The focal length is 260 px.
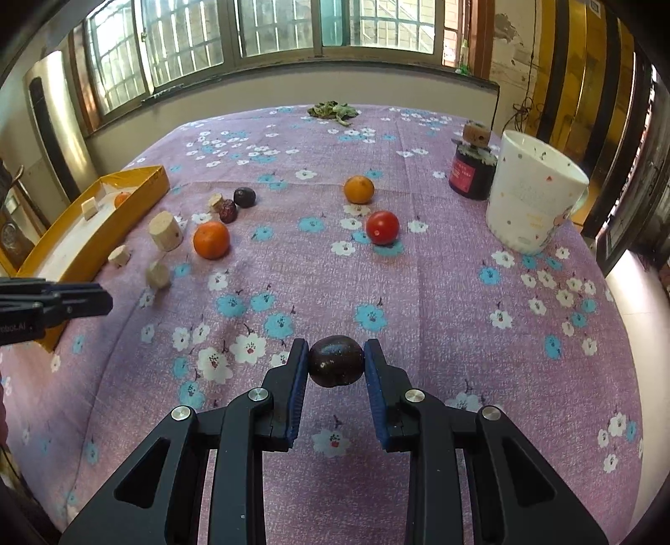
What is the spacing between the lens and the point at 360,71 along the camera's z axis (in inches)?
36.09

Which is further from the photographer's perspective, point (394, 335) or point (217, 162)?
point (217, 162)

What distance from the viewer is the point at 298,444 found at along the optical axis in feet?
0.414

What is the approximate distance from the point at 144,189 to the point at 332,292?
309mm

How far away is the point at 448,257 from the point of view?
8.40 inches

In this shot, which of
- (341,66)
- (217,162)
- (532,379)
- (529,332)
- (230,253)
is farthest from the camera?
(341,66)

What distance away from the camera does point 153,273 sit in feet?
0.620

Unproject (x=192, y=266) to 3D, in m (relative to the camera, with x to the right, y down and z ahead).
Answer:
(-0.132, -0.013, 0.217)

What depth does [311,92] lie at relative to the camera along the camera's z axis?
1.017 meters

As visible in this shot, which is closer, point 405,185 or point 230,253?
point 230,253

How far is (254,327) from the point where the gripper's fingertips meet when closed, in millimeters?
76

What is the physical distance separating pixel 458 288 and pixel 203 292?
210 millimetres

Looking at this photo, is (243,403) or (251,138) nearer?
(243,403)

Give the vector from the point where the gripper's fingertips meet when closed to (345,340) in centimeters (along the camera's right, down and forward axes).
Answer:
(0.5, -0.9, -1.5)

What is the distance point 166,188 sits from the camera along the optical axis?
320mm

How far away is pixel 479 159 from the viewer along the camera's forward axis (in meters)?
0.235

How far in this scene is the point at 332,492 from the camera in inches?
4.18

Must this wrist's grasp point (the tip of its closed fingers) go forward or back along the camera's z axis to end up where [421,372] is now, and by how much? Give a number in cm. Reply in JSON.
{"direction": "forward", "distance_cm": 2.2}

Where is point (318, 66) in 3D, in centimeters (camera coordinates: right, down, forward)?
(-6.8, -101.0, 91.2)

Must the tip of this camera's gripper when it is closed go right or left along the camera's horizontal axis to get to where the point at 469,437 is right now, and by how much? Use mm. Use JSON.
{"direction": "right", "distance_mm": 40}

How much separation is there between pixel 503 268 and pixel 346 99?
1207 mm

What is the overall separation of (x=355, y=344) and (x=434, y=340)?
80 mm

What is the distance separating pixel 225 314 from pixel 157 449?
133 millimetres

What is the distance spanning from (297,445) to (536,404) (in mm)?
165

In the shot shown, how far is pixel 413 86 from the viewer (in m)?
0.934

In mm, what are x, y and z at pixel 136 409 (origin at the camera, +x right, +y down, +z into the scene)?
(-145, 96, 131)

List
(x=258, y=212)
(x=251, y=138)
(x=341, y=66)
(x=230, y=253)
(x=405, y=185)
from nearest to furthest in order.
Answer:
(x=230, y=253) → (x=258, y=212) → (x=405, y=185) → (x=251, y=138) → (x=341, y=66)
